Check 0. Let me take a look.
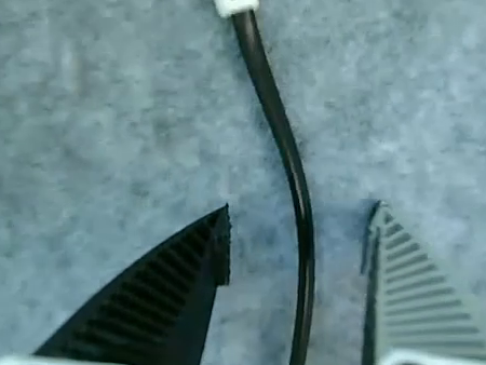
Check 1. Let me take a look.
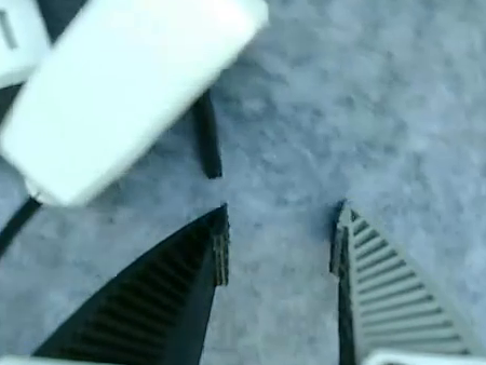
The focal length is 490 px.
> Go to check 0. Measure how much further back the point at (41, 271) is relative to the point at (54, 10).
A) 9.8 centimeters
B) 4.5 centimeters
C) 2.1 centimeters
C
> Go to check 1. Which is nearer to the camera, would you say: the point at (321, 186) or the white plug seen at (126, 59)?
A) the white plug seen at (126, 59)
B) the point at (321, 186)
A
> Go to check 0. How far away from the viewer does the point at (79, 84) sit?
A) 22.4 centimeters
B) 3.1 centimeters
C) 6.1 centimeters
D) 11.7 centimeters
D
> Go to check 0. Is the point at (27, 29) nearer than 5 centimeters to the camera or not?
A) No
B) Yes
A
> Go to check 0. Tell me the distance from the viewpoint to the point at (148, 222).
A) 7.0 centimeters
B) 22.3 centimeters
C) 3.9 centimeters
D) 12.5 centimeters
D
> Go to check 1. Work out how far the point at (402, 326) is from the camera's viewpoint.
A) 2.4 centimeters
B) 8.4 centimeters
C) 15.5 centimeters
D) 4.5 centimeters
B
